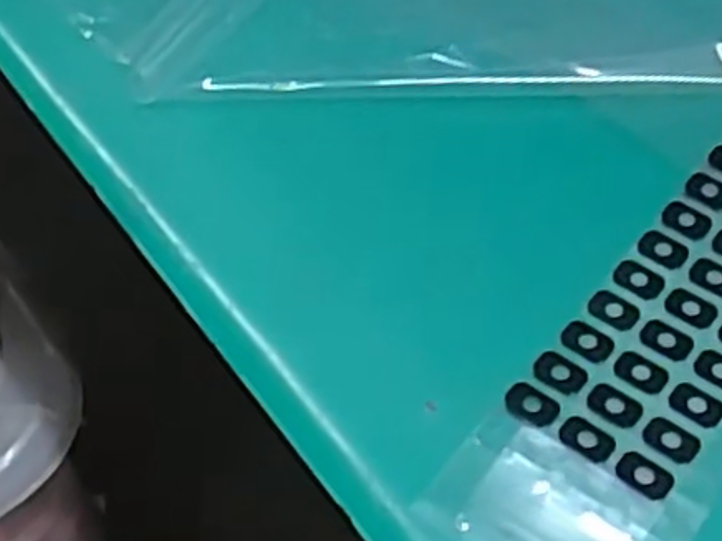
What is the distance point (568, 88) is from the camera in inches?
10.75

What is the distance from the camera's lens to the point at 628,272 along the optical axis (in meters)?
0.236

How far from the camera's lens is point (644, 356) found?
0.222m

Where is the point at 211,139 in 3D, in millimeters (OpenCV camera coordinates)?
(-40, -35, 284)

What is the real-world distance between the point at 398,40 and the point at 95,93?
0.274 feet

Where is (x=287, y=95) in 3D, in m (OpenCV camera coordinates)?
(-0.019, -0.046, 0.275)

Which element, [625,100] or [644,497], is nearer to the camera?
[644,497]

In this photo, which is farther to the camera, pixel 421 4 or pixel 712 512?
pixel 421 4

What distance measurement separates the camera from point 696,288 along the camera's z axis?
0.233m

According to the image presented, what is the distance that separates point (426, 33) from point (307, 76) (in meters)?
0.040

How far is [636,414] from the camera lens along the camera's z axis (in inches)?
8.39

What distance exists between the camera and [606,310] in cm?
23.0

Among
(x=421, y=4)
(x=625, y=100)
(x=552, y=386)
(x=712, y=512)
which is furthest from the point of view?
(x=421, y=4)

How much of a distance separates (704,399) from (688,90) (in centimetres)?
9.3

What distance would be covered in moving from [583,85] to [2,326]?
56.1 cm

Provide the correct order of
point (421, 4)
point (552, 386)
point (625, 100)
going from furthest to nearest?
point (421, 4)
point (625, 100)
point (552, 386)

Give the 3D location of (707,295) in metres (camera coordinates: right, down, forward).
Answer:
(0.078, 0.006, 0.232)

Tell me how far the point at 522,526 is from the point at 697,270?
0.077 meters

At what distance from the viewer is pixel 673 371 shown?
0.219m

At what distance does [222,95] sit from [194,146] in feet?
0.057

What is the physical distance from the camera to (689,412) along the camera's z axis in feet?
0.698

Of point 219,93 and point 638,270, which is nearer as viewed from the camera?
point 638,270

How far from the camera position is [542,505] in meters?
0.199
